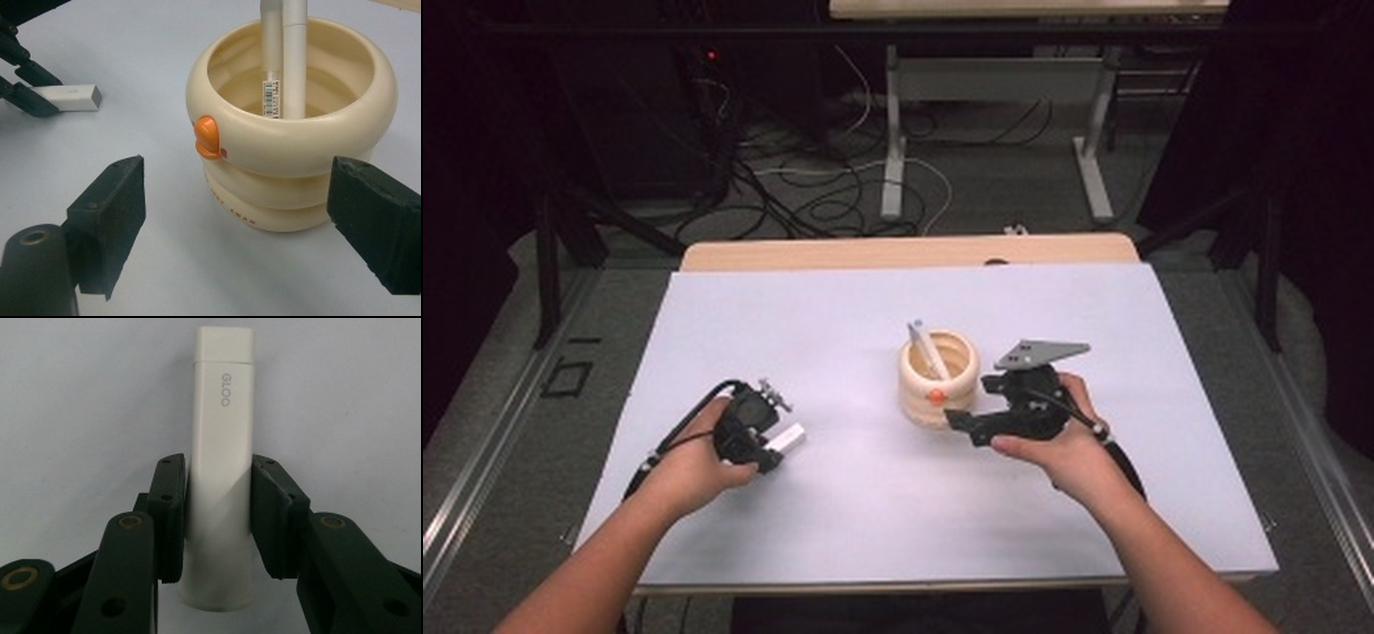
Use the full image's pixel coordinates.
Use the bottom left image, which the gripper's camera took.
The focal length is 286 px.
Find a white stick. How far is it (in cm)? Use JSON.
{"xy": [220, 476], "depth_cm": 8.1}
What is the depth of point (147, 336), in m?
0.111
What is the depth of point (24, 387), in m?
0.115
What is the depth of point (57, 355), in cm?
11.4
